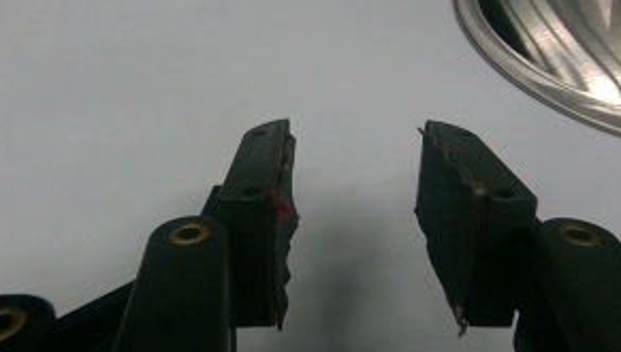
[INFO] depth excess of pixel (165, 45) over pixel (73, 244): 2 inches
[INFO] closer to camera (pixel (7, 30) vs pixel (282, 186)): Pixel (282, 186)
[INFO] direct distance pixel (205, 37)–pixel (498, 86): 4 inches
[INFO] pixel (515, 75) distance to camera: 7 inches
